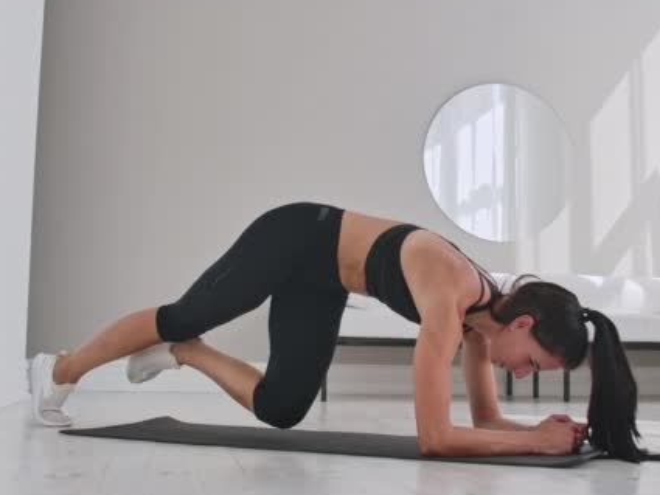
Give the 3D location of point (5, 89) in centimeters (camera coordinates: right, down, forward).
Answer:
(-123, -60, 339)

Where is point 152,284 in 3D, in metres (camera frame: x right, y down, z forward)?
(-0.99, 0.21, 4.98)

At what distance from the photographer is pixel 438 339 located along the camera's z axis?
185 centimetres

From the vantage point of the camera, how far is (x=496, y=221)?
17.4ft

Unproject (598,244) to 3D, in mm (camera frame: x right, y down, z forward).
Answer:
(1614, -19, 5403)

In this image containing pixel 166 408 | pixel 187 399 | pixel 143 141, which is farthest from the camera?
pixel 143 141

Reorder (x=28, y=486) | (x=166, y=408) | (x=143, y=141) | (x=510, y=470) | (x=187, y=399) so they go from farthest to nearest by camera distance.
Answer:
(x=143, y=141), (x=187, y=399), (x=166, y=408), (x=510, y=470), (x=28, y=486)

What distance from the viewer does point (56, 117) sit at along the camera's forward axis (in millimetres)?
5011

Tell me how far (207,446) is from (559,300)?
94cm

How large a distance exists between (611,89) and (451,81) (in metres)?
1.03

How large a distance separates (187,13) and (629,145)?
279 centimetres

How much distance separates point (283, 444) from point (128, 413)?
125cm

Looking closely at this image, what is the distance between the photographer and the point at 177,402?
4043 millimetres

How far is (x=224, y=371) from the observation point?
241 cm

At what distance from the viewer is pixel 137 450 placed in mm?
2094

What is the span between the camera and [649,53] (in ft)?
18.4

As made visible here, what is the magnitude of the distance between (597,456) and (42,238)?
365 centimetres

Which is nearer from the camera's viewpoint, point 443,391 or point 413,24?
point 443,391

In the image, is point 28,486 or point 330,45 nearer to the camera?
point 28,486

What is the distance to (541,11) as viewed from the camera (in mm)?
5528

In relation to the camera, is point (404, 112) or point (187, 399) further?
point (404, 112)

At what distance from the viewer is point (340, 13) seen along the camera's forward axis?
5310 mm

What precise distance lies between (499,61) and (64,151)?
8.59 ft
